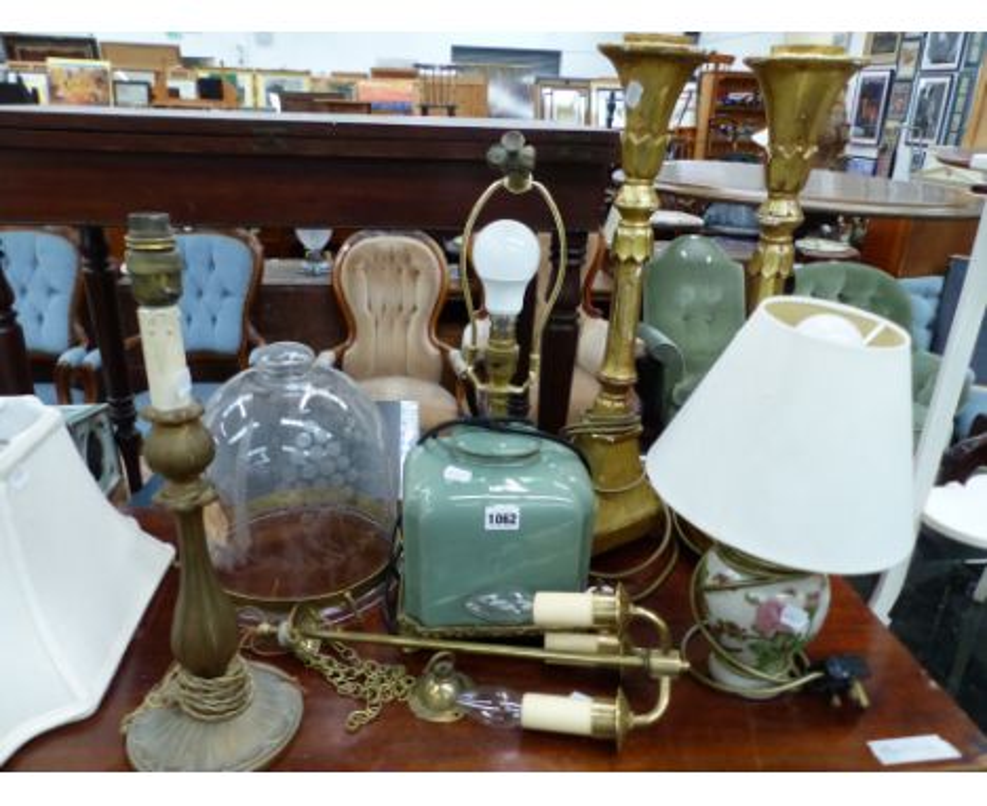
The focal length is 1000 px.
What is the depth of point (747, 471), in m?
0.767
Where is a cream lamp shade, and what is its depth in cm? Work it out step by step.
Pixel: (800, 442)
Edge pixels: (764, 560), (840, 304)
Size in pixels = √((840 - 764)² + (560 - 304)²) = 267 px
Physical size ≈ 20.1 cm
Distance = focal length · physical size / size in pixels = 1000 · 20.1 / 267 = 75.3 cm
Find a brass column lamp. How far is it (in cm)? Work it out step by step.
Pixel: (629, 254)
Edge pixels: (604, 549), (650, 34)
Size in pixels = √((650 - 604)² + (549 - 34)²) = 517 px
Physical size ≈ 52.3 cm
Distance = focal length · physical size / size in pixels = 1000 · 52.3 / 517 = 101.2 cm
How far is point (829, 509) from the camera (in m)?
0.750
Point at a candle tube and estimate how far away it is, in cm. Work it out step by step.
Pixel: (159, 309)
Edge pixels: (146, 214), (171, 410)
Size in pixels = √((171 - 146)² + (410 - 214)²) = 198 px
Physical size ≈ 13.4 cm
Distance = focal length · physical size / size in pixels = 1000 · 13.4 / 198 = 67.7 cm
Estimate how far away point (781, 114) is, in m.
0.944
